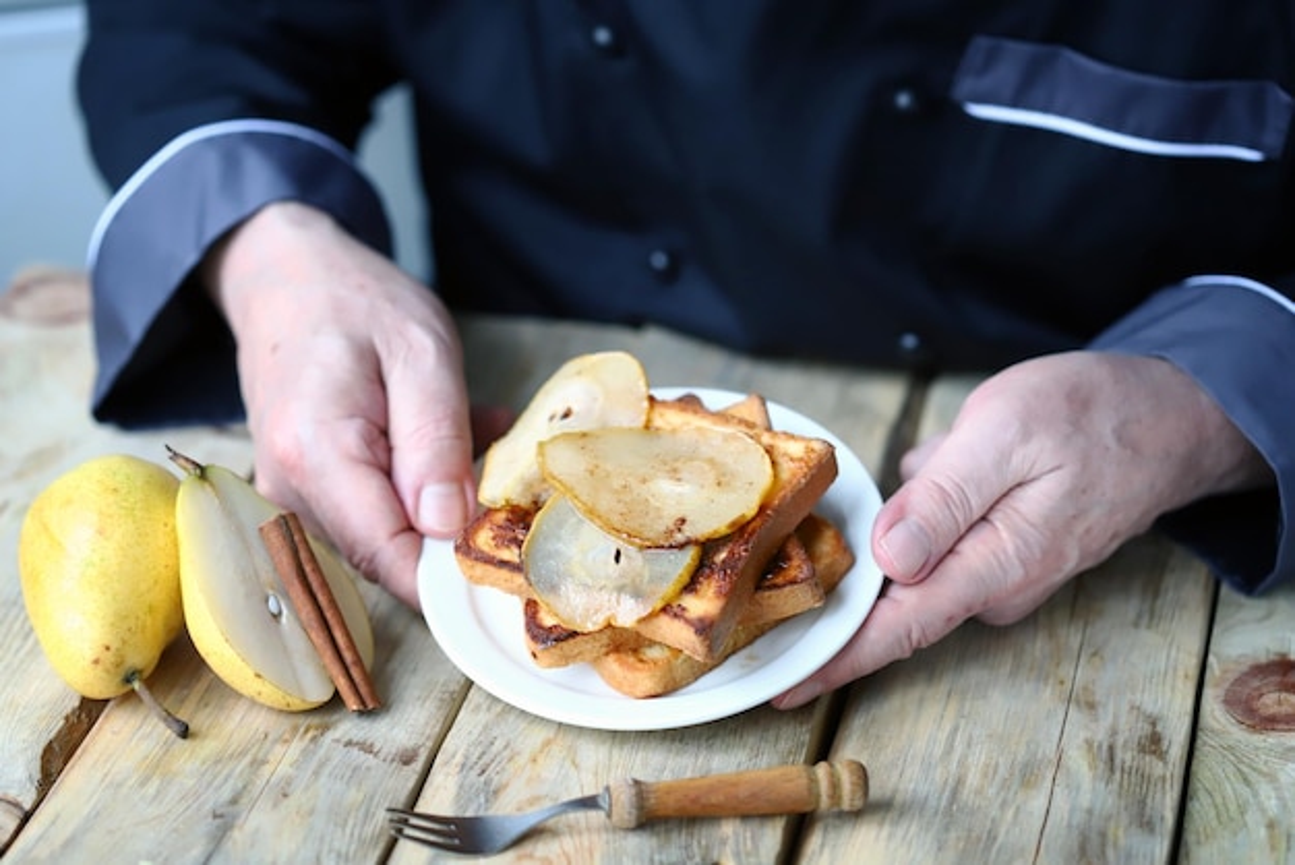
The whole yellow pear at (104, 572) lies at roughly 88.2 cm from the camera.
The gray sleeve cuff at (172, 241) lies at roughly 106.4 cm from the camera.
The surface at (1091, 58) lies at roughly 98.5 cm from the camera.
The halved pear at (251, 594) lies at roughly 88.9 cm from the camera.
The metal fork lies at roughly 82.8 cm from the camera.
